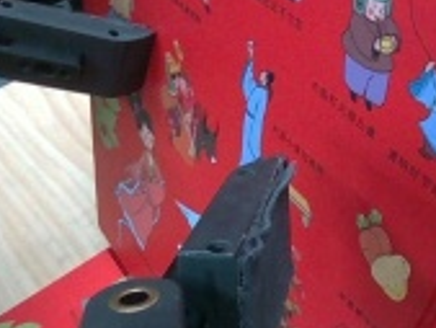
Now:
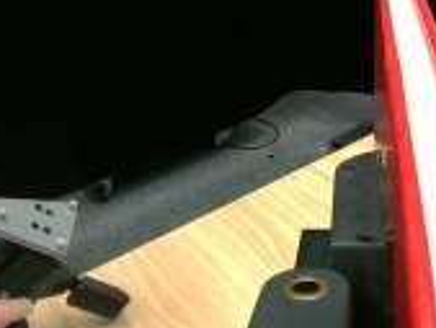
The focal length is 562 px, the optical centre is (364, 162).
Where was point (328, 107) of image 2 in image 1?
out of view
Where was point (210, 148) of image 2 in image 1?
out of view
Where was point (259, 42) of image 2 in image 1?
out of view
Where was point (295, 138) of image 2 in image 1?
out of view
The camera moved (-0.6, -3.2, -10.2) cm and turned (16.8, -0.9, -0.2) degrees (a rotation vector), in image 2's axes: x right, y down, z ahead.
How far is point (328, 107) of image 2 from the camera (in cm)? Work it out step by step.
In image 1: out of view, so can't triangulate
Depth by eye ≈ 206.7 cm
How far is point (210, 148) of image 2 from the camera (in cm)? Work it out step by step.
In image 1: out of view, so can't triangulate
Depth by eye ≈ 186.6 cm
